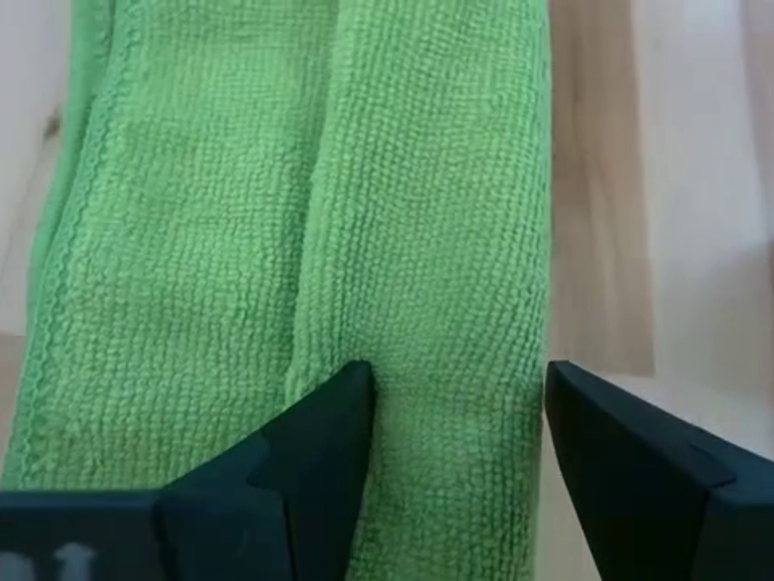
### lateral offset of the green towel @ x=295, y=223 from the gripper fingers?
0.034m to the left

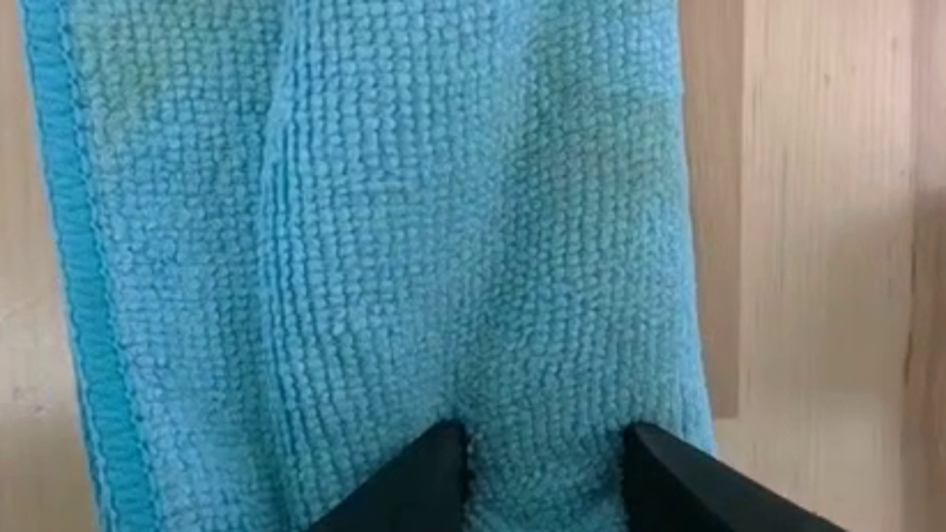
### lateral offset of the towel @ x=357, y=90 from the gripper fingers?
0.024m to the left

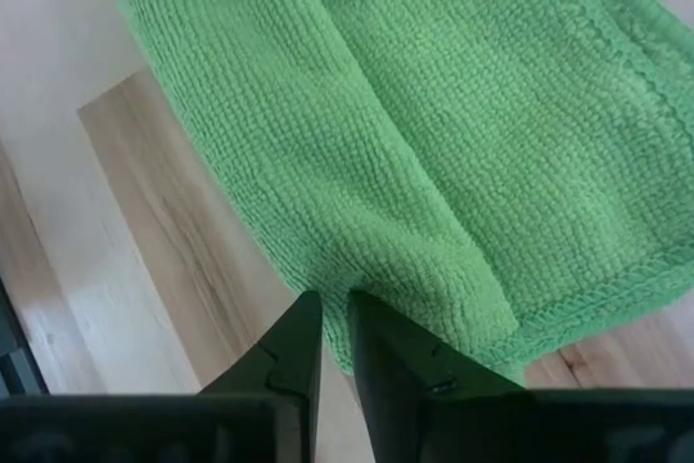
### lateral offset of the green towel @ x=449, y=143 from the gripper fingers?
0.029m to the right

